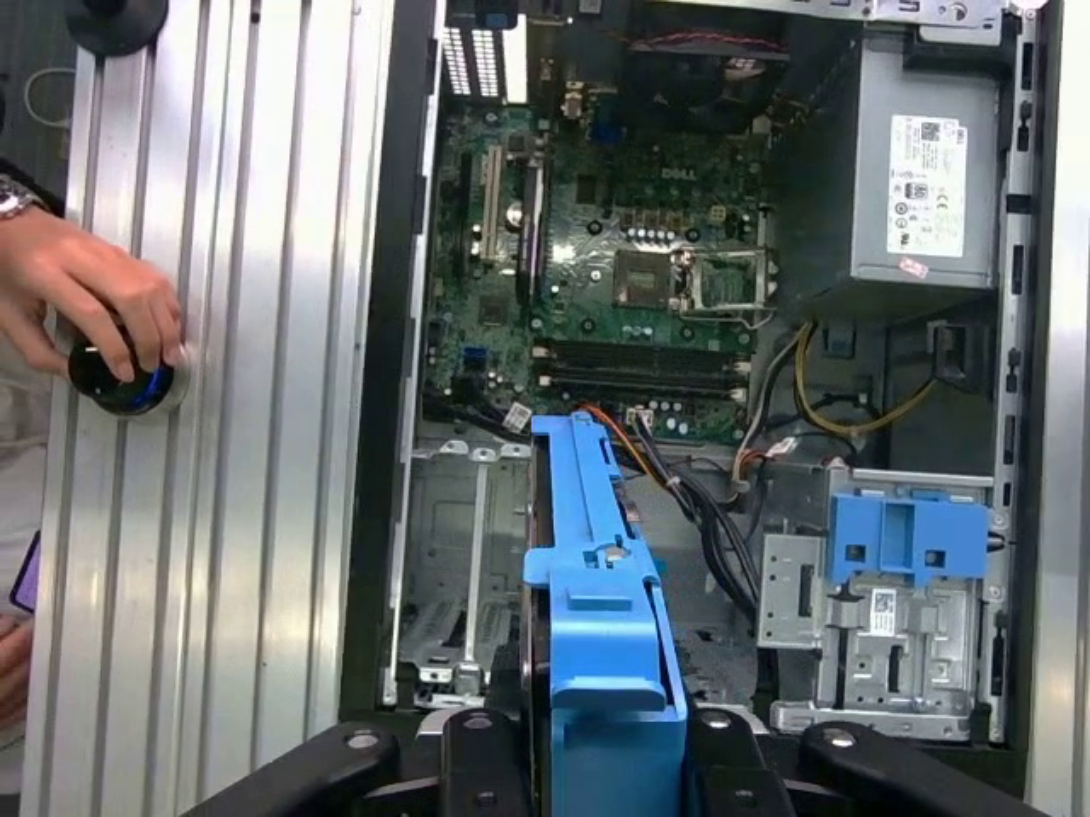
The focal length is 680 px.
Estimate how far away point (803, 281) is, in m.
0.439
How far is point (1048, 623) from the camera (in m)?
0.347
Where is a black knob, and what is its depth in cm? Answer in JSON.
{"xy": [157, 390], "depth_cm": 49.5}
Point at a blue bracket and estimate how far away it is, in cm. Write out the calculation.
Position in the image: (925, 537)
Endpoints: (830, 538), (986, 538)
Apparent span = 986 - 830 = 156 px
Actual span ~ 8.3 cm
Distance = focal length * actual span / apparent span = 680 * 8.3 / 156 = 36.2 cm
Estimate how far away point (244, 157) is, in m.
0.531
